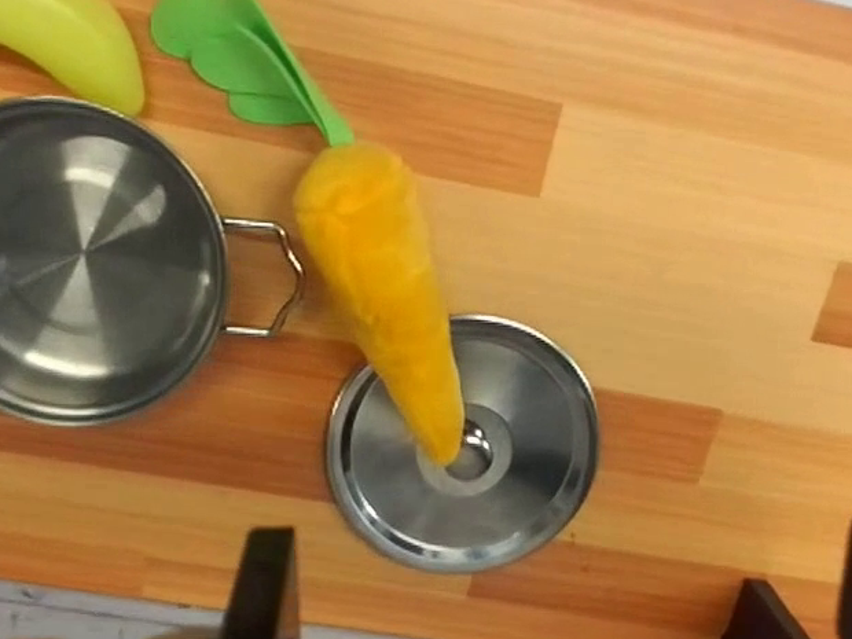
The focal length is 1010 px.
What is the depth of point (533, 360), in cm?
36.7
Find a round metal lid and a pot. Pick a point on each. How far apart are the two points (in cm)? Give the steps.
Round metal lid: at (455, 518), depth ≈ 38.7 cm
Pot: at (58, 226), depth ≈ 33.4 cm
Difference in the image plane ≈ 16.8 cm
Depth difference = 38.7 - 33.4 = 5.3 cm
Straight-line distance = sqrt(difference in the image plane^2 + depth difference^2) = sqrt(16.8^2 + 5.3^2) = 17.6 cm
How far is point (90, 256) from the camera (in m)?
0.338
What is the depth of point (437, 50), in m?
0.333
